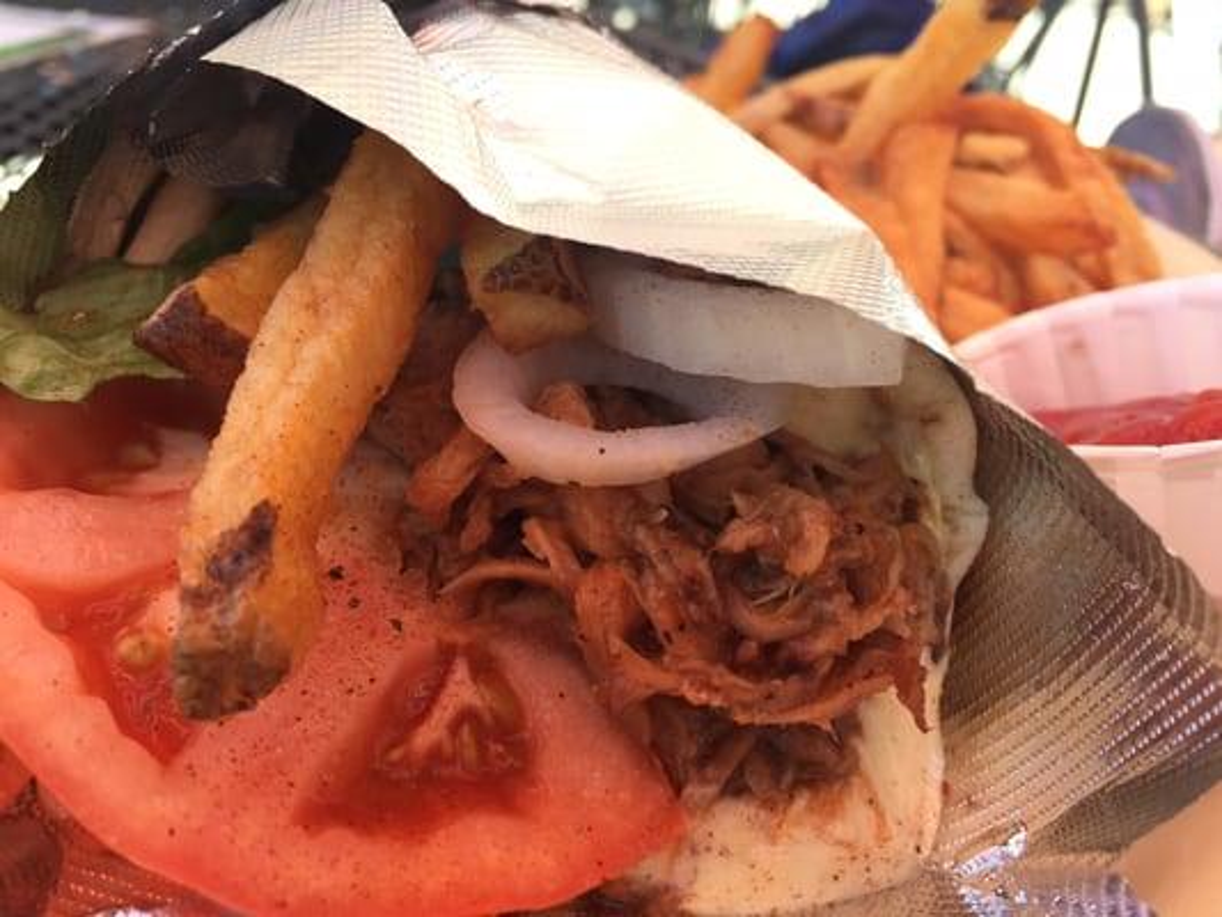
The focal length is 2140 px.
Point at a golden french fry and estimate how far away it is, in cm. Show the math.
Position in the image: (303, 427)
Edge pixels: (193, 716), (404, 152)
Apparent size = sqrt((404 - 193)^2 + (716 - 152)^2) = 602 px
Real size: about 6.2 cm
Distance = focal length * real size / apparent size = 2140 * 6.2 / 602 = 22.0 cm
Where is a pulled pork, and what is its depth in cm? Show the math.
Position in the image: (707, 590)
Edge pixels: (409, 489), (922, 663)
Apparent size = sqrt((922 - 409)^2 + (663 - 489)^2) = 542 px
Real size: about 6.1 cm
Distance = focal length * real size / apparent size = 2140 * 6.1 / 542 = 24.1 cm
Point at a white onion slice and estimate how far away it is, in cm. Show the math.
Position in the image: (604, 450)
Edge pixels: (455, 400), (780, 425)
Apparent size = sqrt((780 - 455)^2 + (425 - 400)^2) = 326 px
Real size: about 3.7 cm
Distance = focal length * real size / apparent size = 2140 * 3.7 / 326 = 24.3 cm
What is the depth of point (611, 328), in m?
0.248
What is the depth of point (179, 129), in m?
0.264
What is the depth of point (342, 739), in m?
0.233
